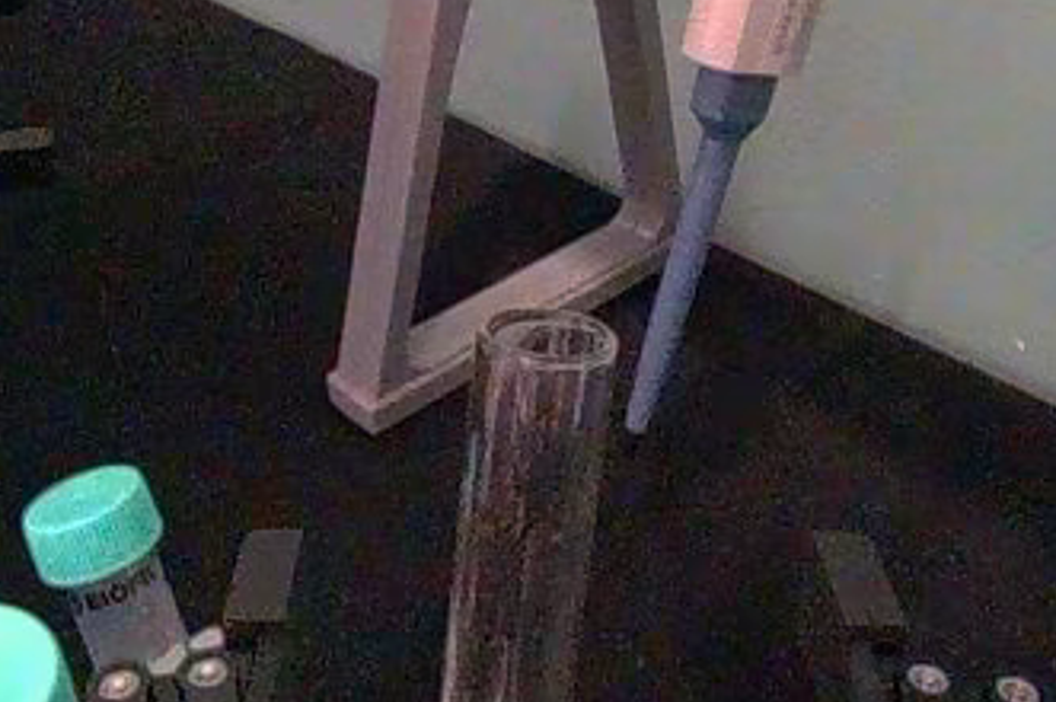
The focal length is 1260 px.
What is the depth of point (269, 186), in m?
0.565
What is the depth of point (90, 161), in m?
0.589
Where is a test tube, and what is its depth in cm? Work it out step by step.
Position in the image: (547, 362)
Edge pixels: (457, 568), (584, 584)
Apparent size = √((584 - 457)² + (584 - 568)²) = 128 px
Real size ≈ 1.7 cm
Distance from the camera = focal length × real size / apparent size = 1260 × 1.7 / 128 = 16.7 cm
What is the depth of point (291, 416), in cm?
42.6
